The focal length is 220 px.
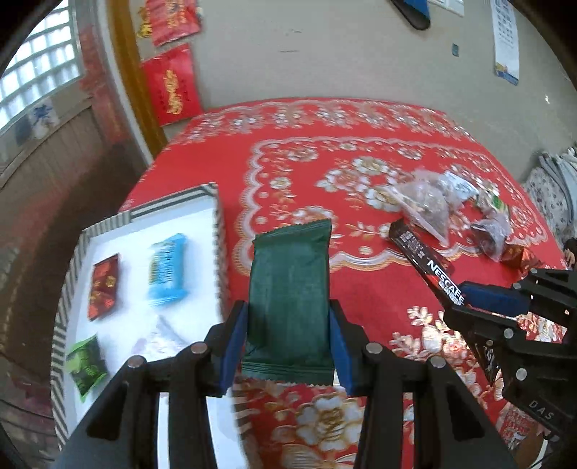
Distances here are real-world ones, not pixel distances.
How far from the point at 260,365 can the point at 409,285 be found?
0.512ft

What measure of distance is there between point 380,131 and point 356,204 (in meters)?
0.260

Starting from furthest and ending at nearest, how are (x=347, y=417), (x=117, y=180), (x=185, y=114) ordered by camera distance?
1. (x=185, y=114)
2. (x=117, y=180)
3. (x=347, y=417)

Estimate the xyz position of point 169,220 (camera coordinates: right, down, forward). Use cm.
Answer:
(-15.0, -3.6, 25.7)

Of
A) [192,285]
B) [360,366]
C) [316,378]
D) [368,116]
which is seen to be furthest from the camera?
[368,116]

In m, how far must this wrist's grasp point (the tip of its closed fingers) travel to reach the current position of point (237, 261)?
0.102

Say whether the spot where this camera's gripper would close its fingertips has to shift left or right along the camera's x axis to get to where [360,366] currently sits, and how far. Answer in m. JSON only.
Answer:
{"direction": "right", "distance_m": 0.028}

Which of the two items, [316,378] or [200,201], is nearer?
[316,378]

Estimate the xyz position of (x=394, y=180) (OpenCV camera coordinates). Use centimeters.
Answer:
(15.7, -9.7, 28.1)

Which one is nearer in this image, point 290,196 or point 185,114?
point 290,196

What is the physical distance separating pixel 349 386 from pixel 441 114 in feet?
2.729

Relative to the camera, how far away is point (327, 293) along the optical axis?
113 millimetres

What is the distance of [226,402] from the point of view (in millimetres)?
137

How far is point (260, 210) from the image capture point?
10.18 inches

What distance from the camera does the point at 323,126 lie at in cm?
40.3

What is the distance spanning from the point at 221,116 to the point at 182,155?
21.3 cm

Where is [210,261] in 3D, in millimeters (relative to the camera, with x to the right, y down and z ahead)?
(-76, 13, 217)

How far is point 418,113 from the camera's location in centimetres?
47.9

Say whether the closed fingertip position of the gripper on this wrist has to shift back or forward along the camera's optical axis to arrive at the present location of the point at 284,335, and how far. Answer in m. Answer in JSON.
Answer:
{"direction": "back", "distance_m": 0.022}

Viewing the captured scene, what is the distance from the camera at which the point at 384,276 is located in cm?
19.5

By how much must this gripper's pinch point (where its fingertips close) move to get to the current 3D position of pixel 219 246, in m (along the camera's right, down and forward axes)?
(-0.058, -0.036, 0.060)

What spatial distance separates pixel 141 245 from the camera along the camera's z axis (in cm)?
23.8

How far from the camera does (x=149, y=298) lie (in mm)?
174

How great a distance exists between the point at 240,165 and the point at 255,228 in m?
0.145

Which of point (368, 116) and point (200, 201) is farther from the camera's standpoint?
point (368, 116)

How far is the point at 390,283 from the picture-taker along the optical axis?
19.0 cm

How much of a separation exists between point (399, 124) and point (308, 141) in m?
0.259
